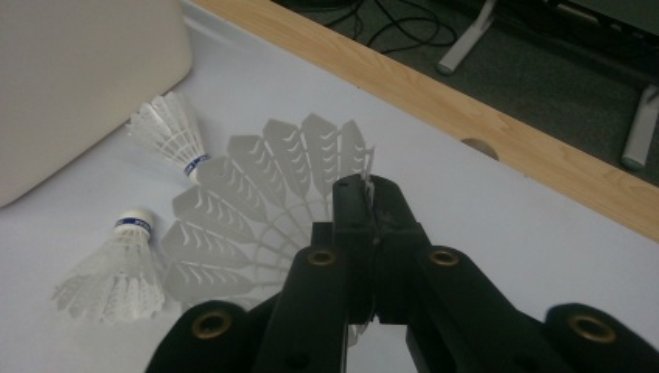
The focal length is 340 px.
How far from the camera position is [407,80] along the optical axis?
0.434m

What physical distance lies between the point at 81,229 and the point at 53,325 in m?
0.074

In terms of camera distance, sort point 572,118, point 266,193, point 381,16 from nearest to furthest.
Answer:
1. point 266,193
2. point 572,118
3. point 381,16

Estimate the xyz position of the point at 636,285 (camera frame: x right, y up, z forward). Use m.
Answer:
(0.270, -0.087, 0.295)

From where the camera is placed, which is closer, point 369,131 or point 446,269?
point 446,269

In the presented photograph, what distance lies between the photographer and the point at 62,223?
274mm

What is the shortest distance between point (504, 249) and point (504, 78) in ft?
4.394

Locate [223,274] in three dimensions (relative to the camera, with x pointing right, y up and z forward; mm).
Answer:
(-43, -36, 136)

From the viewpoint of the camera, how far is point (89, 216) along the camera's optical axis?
279 millimetres

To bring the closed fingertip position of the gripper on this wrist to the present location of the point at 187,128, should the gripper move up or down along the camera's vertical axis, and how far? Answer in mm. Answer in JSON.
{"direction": "up", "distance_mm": 56}

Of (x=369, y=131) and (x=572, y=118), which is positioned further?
(x=572, y=118)

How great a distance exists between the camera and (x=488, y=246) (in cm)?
30.1

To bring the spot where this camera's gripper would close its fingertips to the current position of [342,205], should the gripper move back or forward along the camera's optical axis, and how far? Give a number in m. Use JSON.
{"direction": "back", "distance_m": 0.020}

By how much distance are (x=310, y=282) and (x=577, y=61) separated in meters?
1.919

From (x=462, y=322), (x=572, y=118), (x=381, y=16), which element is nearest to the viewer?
(x=462, y=322)

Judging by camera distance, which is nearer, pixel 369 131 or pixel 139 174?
pixel 139 174

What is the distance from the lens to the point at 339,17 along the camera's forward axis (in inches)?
59.84

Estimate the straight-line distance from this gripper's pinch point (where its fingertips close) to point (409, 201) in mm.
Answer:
216

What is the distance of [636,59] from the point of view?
5.086 ft

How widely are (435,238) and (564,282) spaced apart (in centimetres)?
11.6

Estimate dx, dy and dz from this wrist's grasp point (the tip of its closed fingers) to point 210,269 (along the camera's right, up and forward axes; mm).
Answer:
(-55, -27, 21)

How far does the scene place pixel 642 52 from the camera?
1582mm

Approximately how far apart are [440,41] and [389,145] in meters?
1.364

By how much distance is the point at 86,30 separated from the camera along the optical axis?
243 millimetres

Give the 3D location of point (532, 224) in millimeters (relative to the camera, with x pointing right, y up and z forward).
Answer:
(192, -37, 317)

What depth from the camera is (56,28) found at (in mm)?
226

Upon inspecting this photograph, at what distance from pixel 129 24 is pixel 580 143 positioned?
1470 mm
